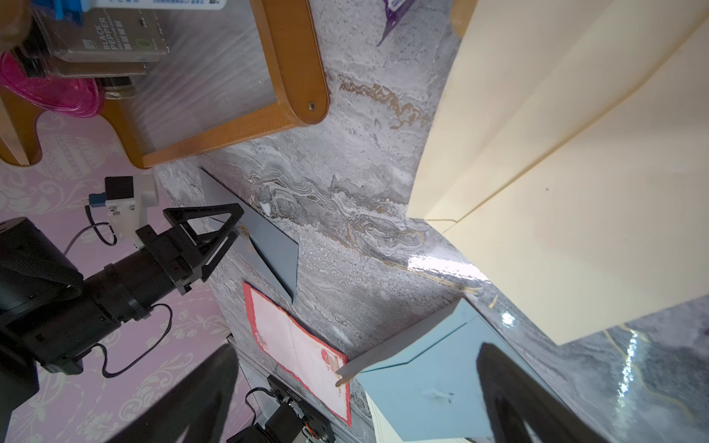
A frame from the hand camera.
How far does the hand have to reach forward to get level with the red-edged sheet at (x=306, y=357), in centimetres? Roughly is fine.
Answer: Still 20cm.
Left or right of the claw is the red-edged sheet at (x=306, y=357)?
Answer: That's left.
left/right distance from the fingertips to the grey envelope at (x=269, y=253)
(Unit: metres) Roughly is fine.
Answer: About 0.12m to the left.
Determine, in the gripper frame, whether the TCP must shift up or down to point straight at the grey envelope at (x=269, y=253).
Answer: In gripper coordinates, the vertical direction toward the grey envelope at (x=269, y=253) is down.
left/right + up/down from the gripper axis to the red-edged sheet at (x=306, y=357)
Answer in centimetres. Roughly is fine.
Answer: Move the gripper 8cm to the left and 28cm down.
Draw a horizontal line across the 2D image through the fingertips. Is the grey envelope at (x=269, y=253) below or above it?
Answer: In the 2D image, the grey envelope at (x=269, y=253) is above the fingertips.
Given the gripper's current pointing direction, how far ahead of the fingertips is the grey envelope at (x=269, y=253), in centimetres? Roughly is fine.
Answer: Around 23cm to go.
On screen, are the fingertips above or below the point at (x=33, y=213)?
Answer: The fingertips appear below the point at (x=33, y=213) in the camera image.
